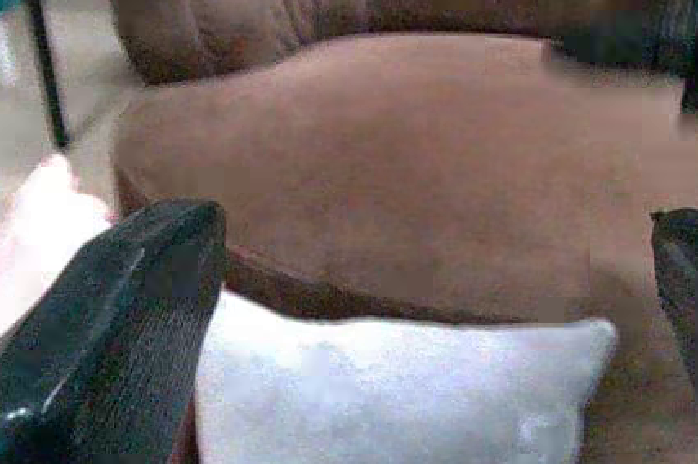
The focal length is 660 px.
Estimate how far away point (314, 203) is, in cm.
49.6
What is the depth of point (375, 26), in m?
0.87
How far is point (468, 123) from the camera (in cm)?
56.8
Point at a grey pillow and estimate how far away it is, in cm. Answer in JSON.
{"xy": [360, 437], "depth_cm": 38.1}
